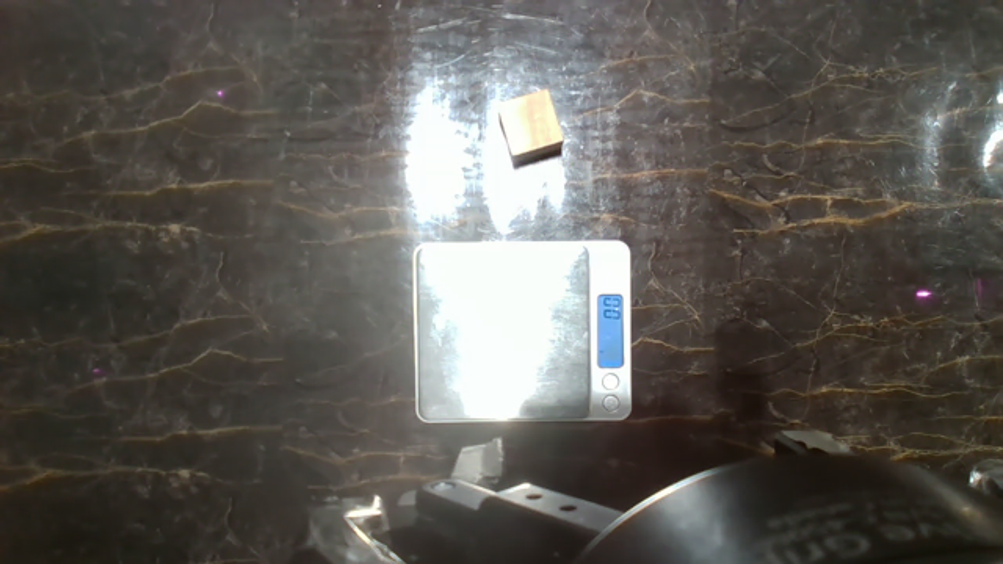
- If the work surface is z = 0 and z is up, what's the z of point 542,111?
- 27 mm
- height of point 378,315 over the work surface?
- 0 mm
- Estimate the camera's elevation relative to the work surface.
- 422 mm
